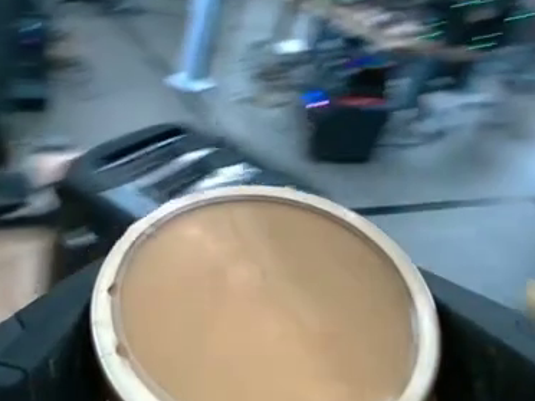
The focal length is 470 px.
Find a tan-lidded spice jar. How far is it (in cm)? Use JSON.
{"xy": [265, 318], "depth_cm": 8.4}
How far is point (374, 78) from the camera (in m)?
3.02
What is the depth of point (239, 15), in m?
4.25
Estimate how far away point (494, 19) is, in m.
3.32
